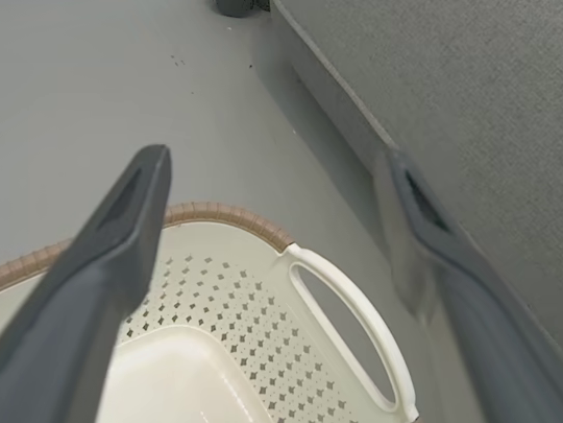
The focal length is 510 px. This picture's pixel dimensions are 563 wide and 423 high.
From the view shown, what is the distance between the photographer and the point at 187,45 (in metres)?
0.611

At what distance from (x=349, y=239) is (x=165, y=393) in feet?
0.767

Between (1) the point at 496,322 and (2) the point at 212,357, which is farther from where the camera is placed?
(2) the point at 212,357

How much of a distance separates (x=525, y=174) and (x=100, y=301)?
34.8 cm

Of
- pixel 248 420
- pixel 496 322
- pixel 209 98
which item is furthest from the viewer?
pixel 209 98

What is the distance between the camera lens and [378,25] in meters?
0.419

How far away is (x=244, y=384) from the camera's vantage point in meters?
0.421

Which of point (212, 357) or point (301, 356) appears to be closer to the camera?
point (301, 356)

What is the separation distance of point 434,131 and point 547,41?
11.1 centimetres

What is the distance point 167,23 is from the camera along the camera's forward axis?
0.620m

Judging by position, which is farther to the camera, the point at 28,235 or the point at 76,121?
the point at 76,121

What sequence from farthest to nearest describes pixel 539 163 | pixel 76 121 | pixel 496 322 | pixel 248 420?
pixel 76 121 > pixel 248 420 > pixel 539 163 > pixel 496 322

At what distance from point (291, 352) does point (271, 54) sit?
0.412 m

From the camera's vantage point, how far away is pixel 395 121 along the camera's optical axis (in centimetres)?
44.2

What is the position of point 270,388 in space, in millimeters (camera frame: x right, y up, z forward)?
(-8, -130, 402)

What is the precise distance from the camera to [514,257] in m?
0.394

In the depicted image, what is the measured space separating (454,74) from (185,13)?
1.304 ft

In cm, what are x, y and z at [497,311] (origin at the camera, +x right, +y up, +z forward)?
(3.1, -1.4, 7.6)

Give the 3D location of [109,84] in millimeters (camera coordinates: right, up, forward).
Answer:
(-189, 140, 546)

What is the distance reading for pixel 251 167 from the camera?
548mm

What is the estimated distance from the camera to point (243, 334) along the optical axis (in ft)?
1.328

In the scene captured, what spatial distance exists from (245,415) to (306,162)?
0.884ft

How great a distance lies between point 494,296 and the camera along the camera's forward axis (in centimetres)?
7.8
